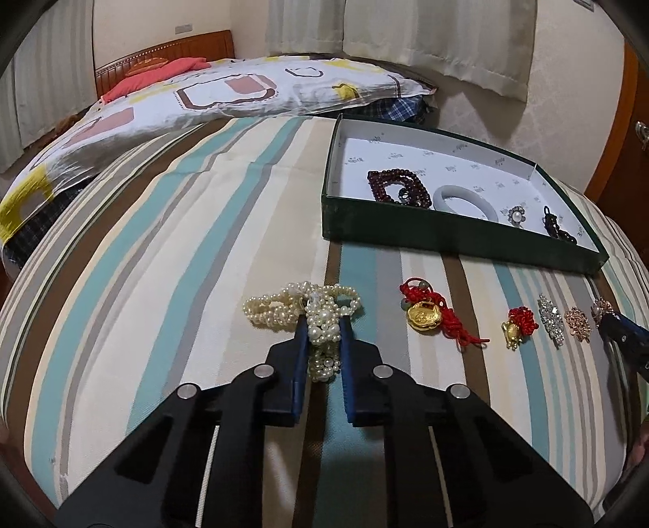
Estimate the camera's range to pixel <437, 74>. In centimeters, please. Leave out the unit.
71.5
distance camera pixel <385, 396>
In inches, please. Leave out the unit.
2.7
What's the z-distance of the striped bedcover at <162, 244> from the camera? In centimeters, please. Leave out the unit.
16.4
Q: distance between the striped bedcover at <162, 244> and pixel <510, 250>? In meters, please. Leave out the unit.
0.273
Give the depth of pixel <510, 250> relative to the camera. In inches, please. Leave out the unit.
6.2
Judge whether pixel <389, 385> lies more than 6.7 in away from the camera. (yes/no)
No.
